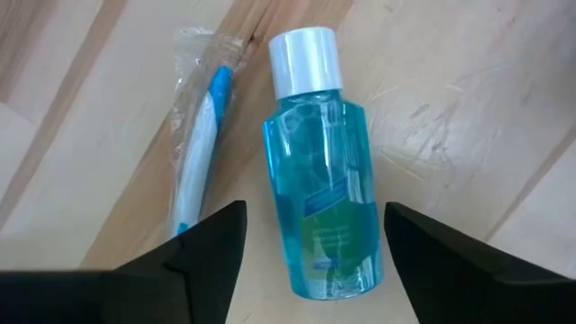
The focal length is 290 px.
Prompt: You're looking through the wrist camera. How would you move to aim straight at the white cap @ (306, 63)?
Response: 0.5 cm to the left; 5.3 cm up

